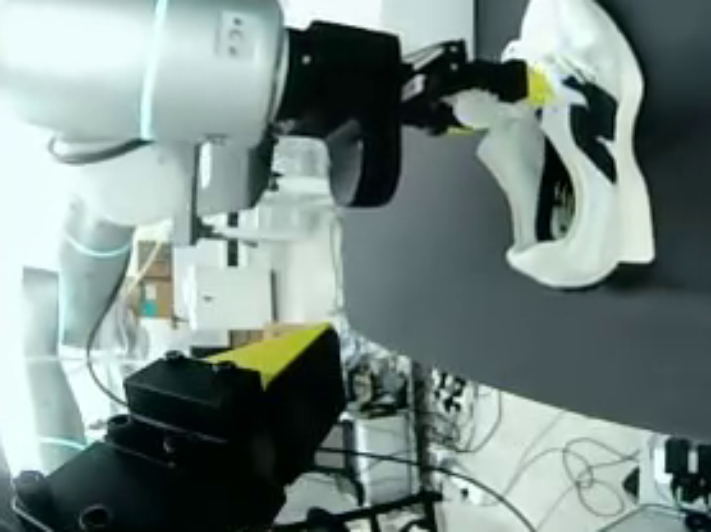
What is the distance between the camera and the surface at (x=367, y=182), in metres? Return JSON. -> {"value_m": 0.33}
What is the distance between the camera and the surface at (x=295, y=52), in metres? Return JSON. -> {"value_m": 0.31}
What is the distance between the camera and the surface at (x=476, y=108), in metres? Return JSON. -> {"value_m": 0.39}
What is the distance between the camera and the surface at (x=257, y=246), in metres? Return JSON. -> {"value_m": 4.49}
What is the distance between the camera and the surface at (x=274, y=241), in metres? Return JSON. -> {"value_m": 3.78}
What is the distance between the camera and the surface at (x=157, y=290), in metres? Return JSON. -> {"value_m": 4.25}
Find the depth of the surface at (x=561, y=507). Use metres. Return JSON. -> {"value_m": 1.54}
Checking: how far is the surface at (x=561, y=507) from the surface at (x=295, y=52), in metres? Return JSON. -> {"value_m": 1.66}
